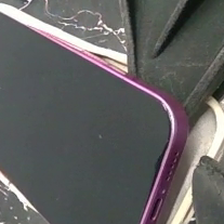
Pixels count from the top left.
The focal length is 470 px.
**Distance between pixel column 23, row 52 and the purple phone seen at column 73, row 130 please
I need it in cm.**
5.1 cm

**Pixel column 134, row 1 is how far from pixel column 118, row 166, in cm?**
Roughly 5.8 cm.

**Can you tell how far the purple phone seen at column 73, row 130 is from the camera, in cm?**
It's roughly 18.3 cm from the lens.

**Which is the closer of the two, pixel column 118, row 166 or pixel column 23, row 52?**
Looks like pixel column 118, row 166.

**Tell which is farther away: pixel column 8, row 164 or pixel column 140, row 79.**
Pixel column 8, row 164.

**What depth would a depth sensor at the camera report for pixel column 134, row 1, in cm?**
The camera is 16.6 cm from pixel column 134, row 1.

